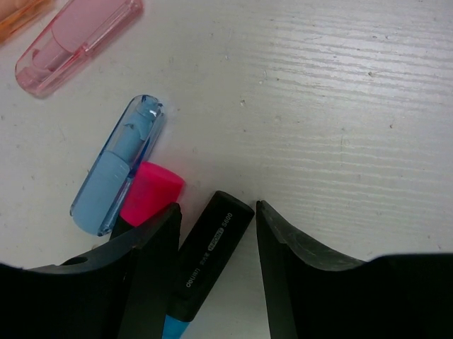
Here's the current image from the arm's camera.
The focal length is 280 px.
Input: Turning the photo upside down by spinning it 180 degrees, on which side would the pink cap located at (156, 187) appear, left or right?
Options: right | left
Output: right
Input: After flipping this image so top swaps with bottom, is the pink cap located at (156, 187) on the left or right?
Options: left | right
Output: left
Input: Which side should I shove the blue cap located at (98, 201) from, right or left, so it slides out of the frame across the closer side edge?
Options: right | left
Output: right
